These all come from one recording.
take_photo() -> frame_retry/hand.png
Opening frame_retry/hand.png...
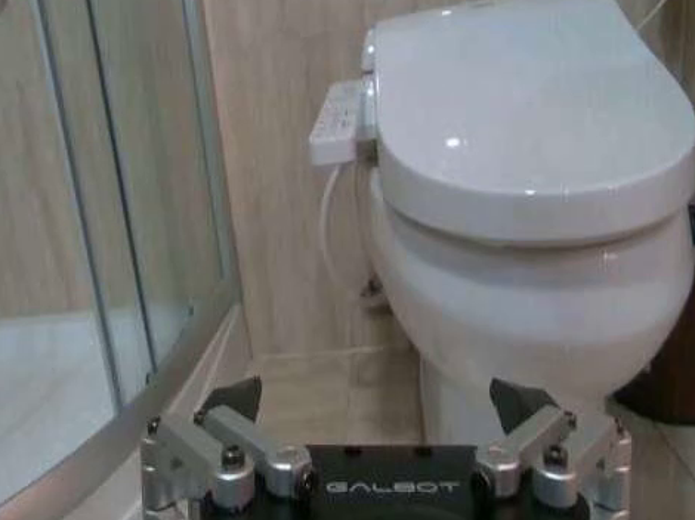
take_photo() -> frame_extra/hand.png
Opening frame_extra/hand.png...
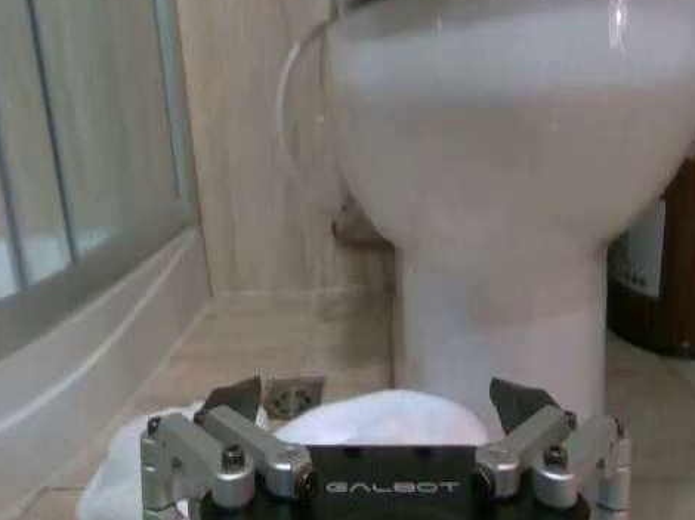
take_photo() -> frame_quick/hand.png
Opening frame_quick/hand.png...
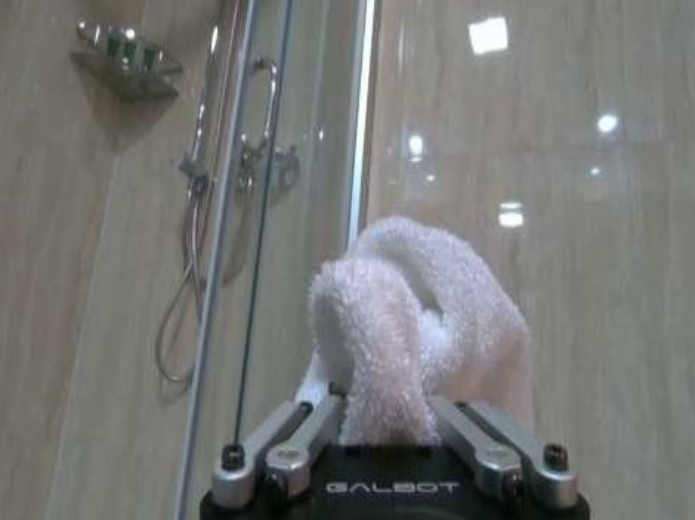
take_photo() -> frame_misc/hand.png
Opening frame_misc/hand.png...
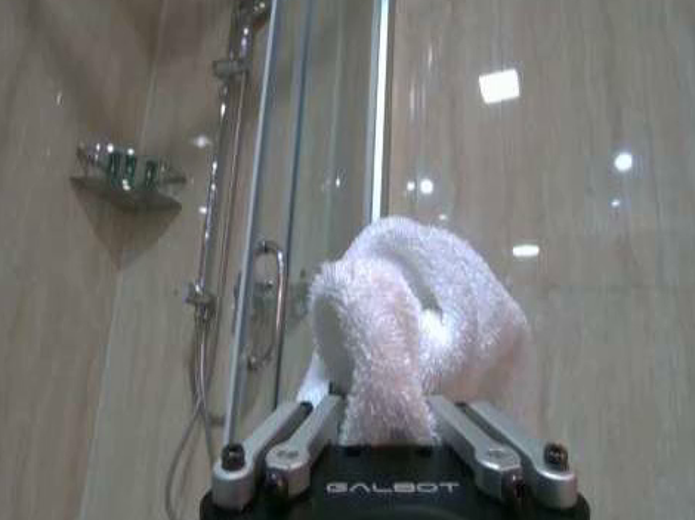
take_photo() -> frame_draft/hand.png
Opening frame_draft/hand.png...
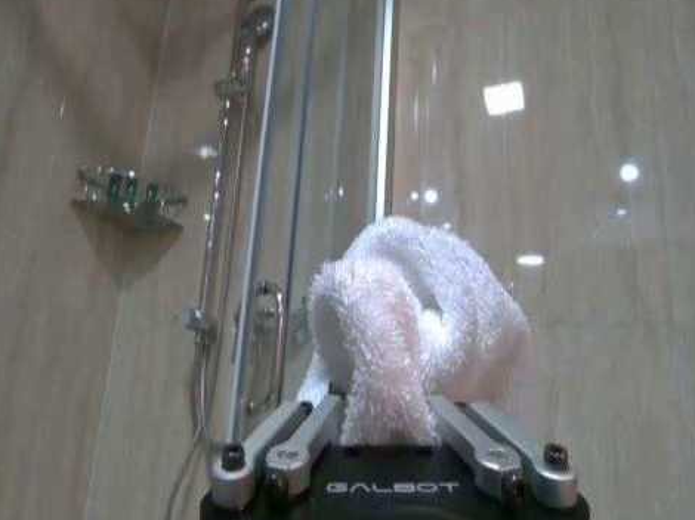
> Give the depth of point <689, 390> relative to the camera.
91.5cm.
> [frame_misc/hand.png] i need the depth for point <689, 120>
100.2cm.
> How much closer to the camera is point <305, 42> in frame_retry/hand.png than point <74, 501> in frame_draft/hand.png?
27.8cm.
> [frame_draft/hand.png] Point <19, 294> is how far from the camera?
124.6cm.
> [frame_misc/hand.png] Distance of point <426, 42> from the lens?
127.6cm.
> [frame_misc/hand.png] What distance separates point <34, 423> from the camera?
128.4cm.
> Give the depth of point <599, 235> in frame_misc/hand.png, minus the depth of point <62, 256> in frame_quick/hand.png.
-38.1cm.
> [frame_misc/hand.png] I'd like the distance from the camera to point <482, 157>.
115.7cm.
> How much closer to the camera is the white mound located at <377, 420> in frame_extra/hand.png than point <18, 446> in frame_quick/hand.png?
76.3cm.
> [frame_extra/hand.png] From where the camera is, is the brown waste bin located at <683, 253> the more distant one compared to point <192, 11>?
No.
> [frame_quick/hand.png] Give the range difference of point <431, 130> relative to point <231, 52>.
-27.6cm.
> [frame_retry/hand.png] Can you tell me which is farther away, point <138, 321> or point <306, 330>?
Point <306, 330>.
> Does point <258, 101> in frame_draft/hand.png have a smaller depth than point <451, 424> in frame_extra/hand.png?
No.
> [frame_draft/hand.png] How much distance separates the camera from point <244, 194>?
141.3cm.
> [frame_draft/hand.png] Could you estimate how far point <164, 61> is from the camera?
166.0cm.
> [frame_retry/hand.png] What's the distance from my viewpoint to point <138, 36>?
97.2cm.
